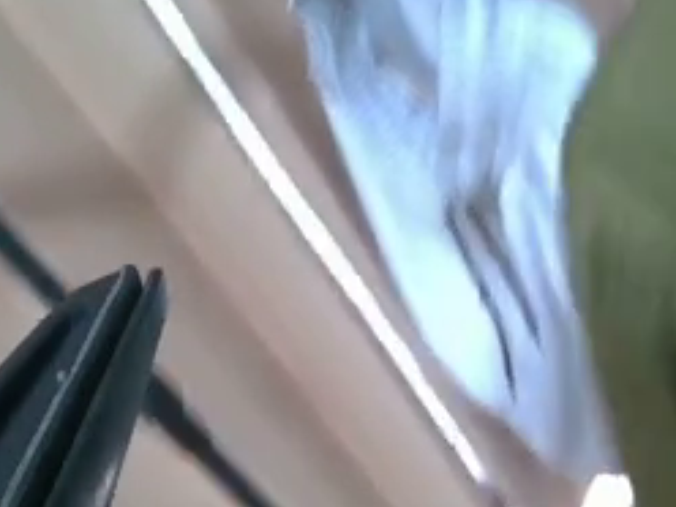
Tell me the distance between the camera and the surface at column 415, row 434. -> 1051 millimetres.
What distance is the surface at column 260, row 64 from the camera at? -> 773 millimetres.
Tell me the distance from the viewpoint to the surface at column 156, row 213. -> 816 millimetres.
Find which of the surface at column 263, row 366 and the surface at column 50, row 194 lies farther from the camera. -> The surface at column 263, row 366.
